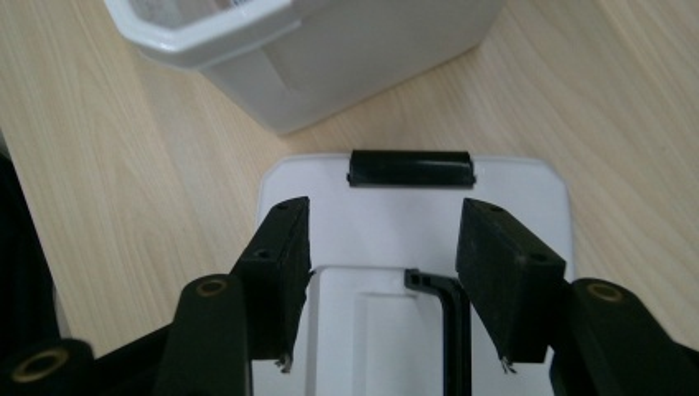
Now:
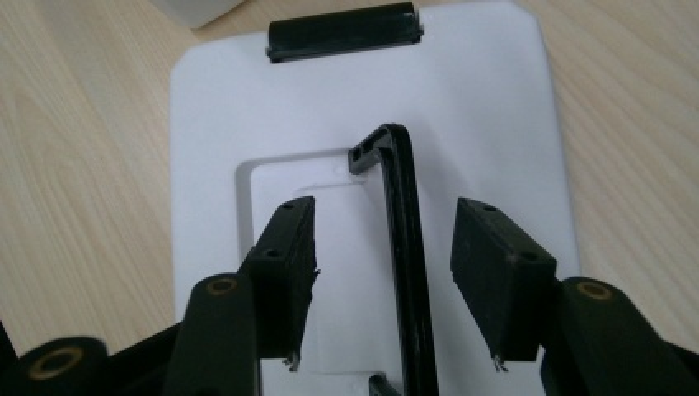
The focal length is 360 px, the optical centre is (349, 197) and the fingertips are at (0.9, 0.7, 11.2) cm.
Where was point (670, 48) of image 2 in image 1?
[665, 210]
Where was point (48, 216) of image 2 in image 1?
[132, 274]
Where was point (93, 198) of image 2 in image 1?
[173, 264]
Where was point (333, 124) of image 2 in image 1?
[395, 245]
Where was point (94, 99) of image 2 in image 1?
[185, 179]
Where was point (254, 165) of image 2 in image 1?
[324, 268]
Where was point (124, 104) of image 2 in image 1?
[210, 188]
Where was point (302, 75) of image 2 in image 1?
[375, 200]
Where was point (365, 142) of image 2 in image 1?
[423, 277]
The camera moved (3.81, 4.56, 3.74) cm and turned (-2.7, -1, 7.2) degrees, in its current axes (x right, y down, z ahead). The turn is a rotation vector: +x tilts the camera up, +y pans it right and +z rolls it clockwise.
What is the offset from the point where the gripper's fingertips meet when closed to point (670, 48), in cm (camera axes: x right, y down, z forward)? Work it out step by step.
In image 1: (665, 210)
Lens distortion: small
With the camera's turn undone = (665, 210) rotated by (2.7, 1, -7.2) degrees = (675, 152)
Disparity in y = 152 - 48 = 104 px
Pixels from centre = 152 - 197 = -45 px
Depth = (focal length × move down - pixels from centre × move ahead) / disparity = (360 × 4.56 - (-45) × 3.74) / 104 = (1641.6 - (-168.3)) / 104 = 1809.9 / 104 = 17.4 cm
Right of the camera ≈ 15.7 cm
Down from the camera ≈ -7.3 cm
From the fingertips = (right, down, depth) - fingertips = (15.7, -7.3, 17.4) - (0.9, 0.7, 11.2) = (14.8, -8.0, 6.2) cm
Between the fingers? no
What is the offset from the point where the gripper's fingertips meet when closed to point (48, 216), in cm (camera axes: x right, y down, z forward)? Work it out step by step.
In image 1: (132, 274)
Lens distortion: small
With the camera's turn undone = (132, 274) rotated by (2.7, 1, -7.2) degrees = (153, 281)
Disparity in x = 153 - 48 = 105 px
Pixels from centre = 153 - 349 = -196 px
Depth = (focal length × move right - pixels from centre × move ahead) / disparity = (360 × 3.81 - (-196) × 3.74) / 105 = (1371.6 - (-733.04)) / 105 = 2104.64 / 105 = 20.0 cm
Right of the camera ≈ -16.9 cm
Down from the camera ≈ 1.1 cm
From the fingertips = (right, down, depth) - fingertips = (-16.9, 1.1, 20.0) - (0.9, 0.7, 11.2) = (-17.8, 0.4, 8.8) cm
Between the fingers? no
